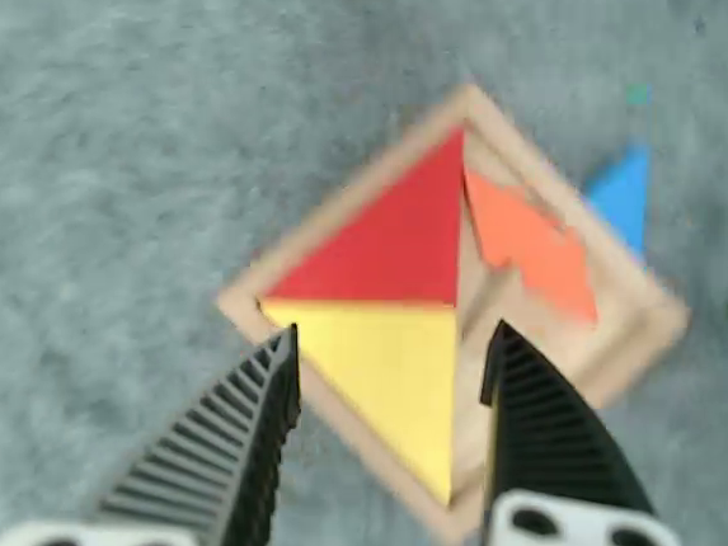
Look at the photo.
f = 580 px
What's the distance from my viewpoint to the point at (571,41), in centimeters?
Maybe 19.2 centimeters.

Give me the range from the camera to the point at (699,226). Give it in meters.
I'd estimate 0.202 meters.

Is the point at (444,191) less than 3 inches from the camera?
No.

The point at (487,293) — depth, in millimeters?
Approximately 195 millimeters.

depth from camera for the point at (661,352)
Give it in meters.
The point at (661,352) sits about 0.204 meters away.

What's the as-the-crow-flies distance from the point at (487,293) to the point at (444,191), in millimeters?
Around 38 millimeters.

